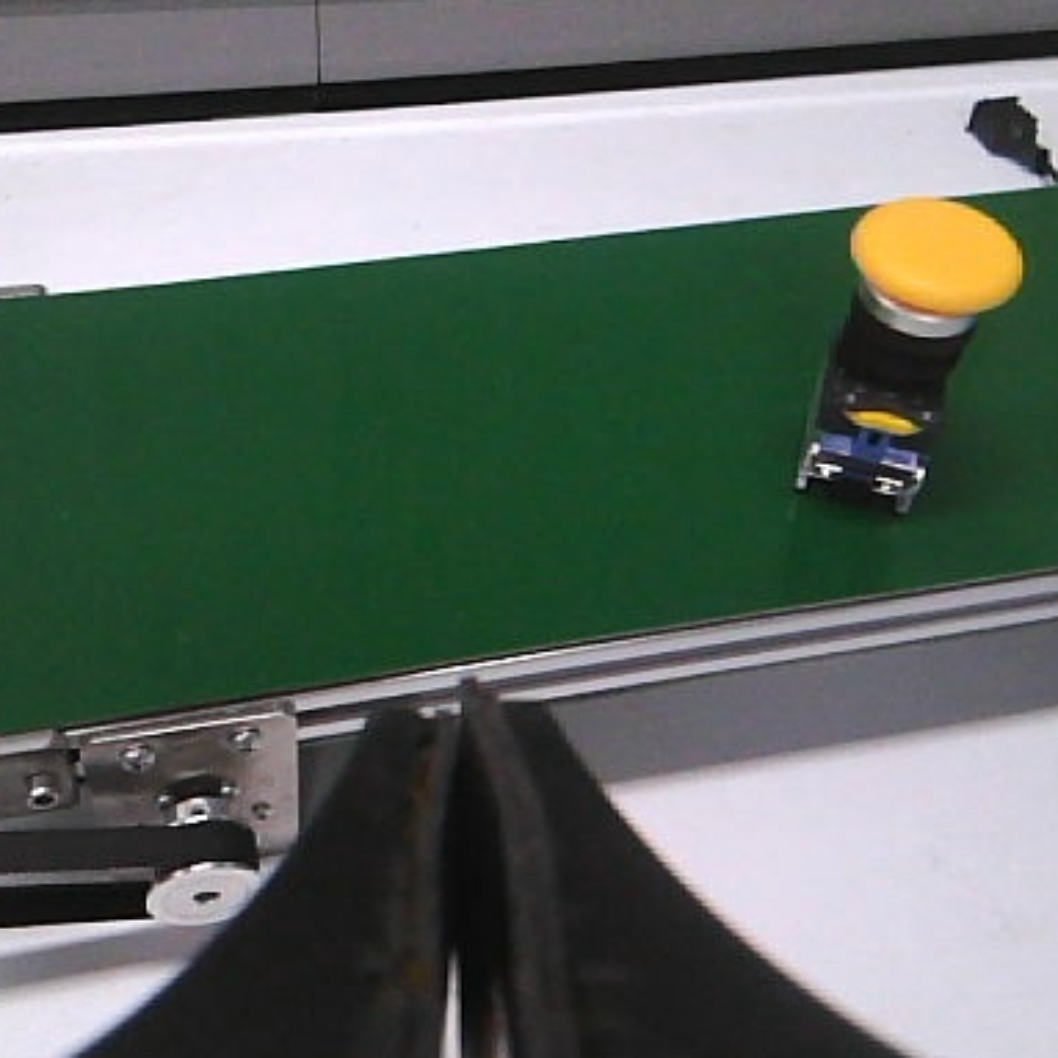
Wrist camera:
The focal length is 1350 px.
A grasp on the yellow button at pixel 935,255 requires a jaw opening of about 3.8 cm.
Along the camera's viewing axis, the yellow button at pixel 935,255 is 31.9 cm out.
